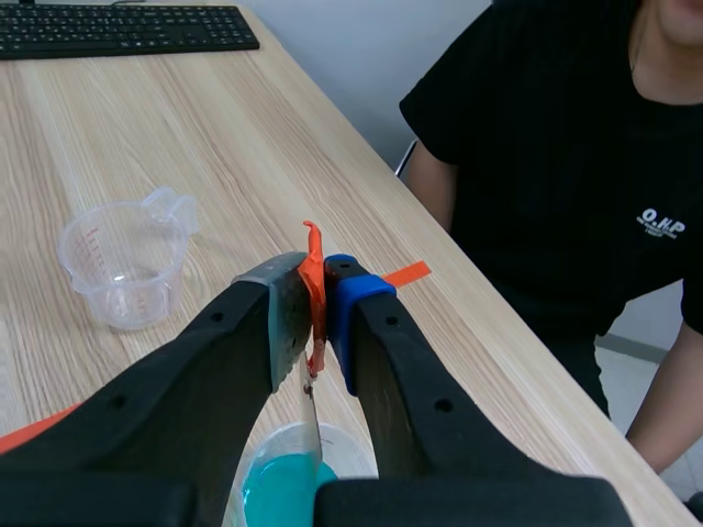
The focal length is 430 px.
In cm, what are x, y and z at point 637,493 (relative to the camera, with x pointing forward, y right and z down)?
(42.0, 27.7, 23.1)

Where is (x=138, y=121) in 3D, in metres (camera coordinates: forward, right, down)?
(0.559, -0.287, -0.183)

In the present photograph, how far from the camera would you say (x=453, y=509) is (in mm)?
43

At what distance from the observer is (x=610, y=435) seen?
453mm

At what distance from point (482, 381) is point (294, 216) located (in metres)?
0.287

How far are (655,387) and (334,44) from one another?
2.650 ft

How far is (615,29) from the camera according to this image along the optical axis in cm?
45.2

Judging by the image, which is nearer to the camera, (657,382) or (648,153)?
(648,153)

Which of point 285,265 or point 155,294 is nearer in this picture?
point 285,265

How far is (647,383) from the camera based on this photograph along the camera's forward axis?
1.378m

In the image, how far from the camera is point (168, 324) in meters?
0.406

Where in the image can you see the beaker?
[259, 453]

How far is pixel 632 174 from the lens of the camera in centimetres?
49.8

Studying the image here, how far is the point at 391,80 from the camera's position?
0.886 metres

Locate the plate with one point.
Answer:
(312, 423)

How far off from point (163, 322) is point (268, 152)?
283 millimetres

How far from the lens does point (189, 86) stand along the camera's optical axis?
2.068ft

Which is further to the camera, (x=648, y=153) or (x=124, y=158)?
(x=124, y=158)

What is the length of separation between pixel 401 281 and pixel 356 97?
21.97 inches
